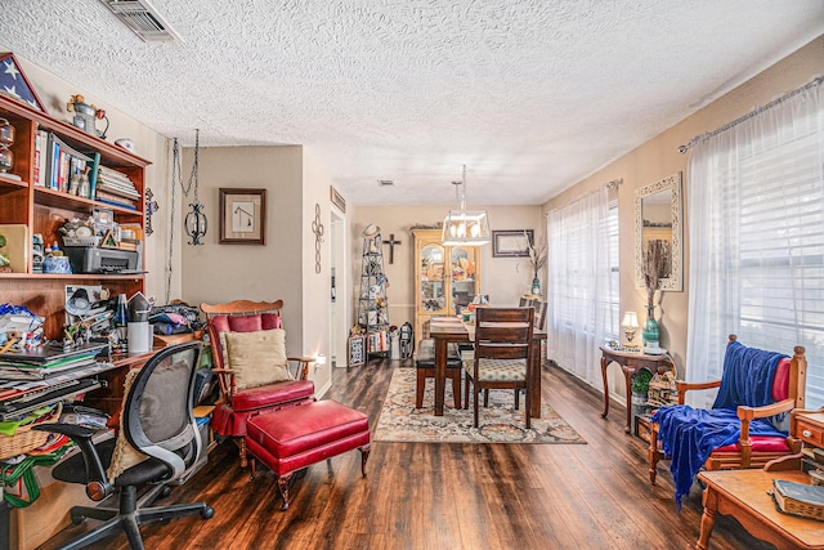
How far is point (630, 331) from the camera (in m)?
3.473
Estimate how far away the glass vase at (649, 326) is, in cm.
334.0
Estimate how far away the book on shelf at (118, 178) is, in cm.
256.8
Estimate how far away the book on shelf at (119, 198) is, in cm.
254.6
